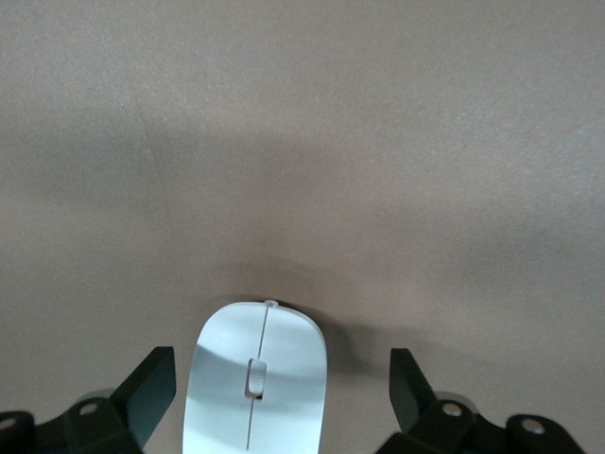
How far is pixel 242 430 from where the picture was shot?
0.143m

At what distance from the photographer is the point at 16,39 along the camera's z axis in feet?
0.492

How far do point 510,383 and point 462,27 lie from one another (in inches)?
5.55

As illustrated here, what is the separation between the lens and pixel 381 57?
13.5 centimetres

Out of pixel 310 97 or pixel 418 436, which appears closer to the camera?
pixel 418 436

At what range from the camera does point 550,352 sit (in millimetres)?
147

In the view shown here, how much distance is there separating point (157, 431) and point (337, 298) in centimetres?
11.4

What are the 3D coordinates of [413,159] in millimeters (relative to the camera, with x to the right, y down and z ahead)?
(41, -28, 140)

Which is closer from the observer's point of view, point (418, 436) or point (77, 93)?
point (418, 436)

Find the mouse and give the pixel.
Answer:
[257, 382]

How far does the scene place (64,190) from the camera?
0.160 meters

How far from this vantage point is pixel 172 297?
0.163 meters

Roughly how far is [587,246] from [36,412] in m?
0.262

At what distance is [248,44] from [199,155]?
0.047m

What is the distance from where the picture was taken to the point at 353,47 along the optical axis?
136 millimetres

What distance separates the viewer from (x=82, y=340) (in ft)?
0.567

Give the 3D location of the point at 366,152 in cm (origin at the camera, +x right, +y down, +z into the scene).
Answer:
(2.4, -3.0, 14.2)
